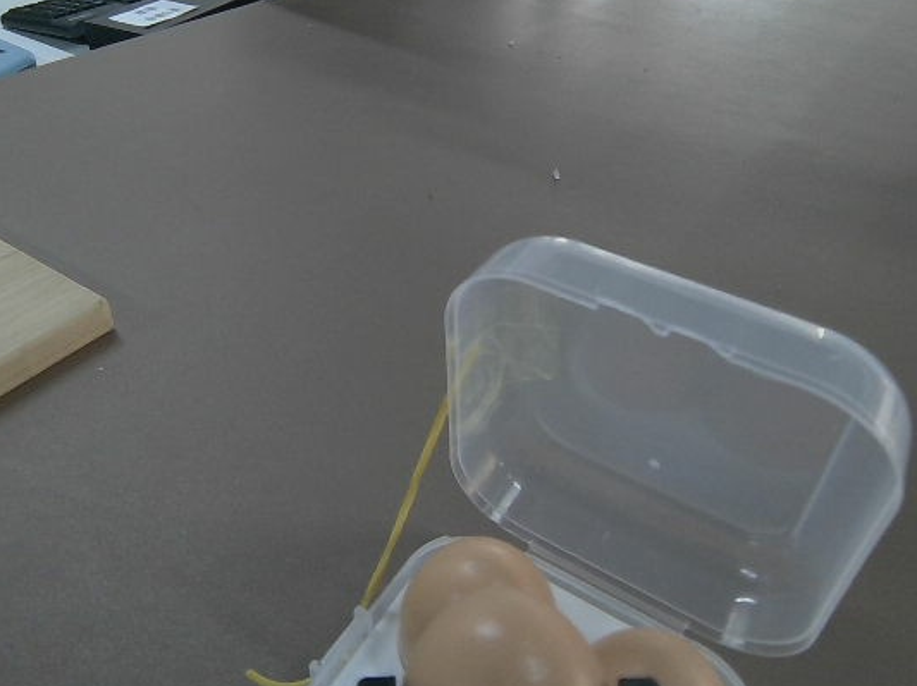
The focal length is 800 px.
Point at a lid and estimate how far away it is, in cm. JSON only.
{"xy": [675, 439], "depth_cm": 19.6}
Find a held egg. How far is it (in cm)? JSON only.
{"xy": [487, 637], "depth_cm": 15.5}
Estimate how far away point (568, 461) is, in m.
0.220
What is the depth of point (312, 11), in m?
0.741
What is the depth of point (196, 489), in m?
0.292
